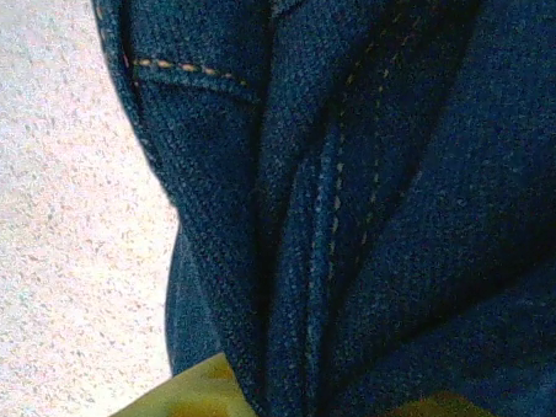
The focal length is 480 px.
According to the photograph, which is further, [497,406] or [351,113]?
[497,406]

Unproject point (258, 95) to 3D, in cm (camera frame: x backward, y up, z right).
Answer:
(-6.6, 1.6, -0.3)

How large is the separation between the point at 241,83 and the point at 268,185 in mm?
14

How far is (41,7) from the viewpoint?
0.433 metres

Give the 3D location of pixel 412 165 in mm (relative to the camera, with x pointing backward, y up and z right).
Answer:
(-67, 6, 19)

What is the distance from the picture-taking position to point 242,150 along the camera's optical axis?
6.6 centimetres

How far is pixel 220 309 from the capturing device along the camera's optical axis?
6.5 cm

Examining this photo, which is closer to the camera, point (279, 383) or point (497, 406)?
point (279, 383)

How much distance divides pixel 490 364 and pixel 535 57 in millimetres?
40

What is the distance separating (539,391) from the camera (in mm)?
256

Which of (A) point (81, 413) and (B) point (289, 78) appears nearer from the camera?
(B) point (289, 78)

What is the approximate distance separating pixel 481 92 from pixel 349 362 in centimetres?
3.9

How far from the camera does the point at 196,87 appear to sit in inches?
2.43

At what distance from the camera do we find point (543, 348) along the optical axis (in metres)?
0.062

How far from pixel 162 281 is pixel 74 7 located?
25.4 cm

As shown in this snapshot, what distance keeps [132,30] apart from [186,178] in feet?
0.065

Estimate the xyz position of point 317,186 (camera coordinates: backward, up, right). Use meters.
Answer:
(-0.063, 0.003, 0.005)

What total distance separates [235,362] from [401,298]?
0.024 metres

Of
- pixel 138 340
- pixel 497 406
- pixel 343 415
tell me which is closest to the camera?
pixel 343 415

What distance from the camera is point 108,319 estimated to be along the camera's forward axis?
1.307ft

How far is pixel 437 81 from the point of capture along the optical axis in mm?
68

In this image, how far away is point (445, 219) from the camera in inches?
2.42

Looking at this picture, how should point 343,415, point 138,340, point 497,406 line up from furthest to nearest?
point 138,340 → point 497,406 → point 343,415
